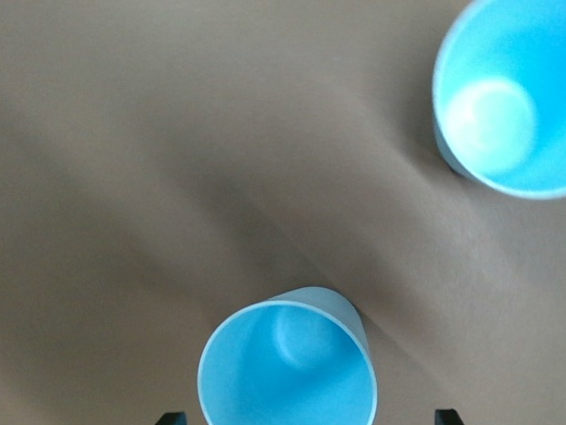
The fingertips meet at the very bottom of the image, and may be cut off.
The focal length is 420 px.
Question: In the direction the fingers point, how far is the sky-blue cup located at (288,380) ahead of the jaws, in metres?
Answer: 0.076 metres more.

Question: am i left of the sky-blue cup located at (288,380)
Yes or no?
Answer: no

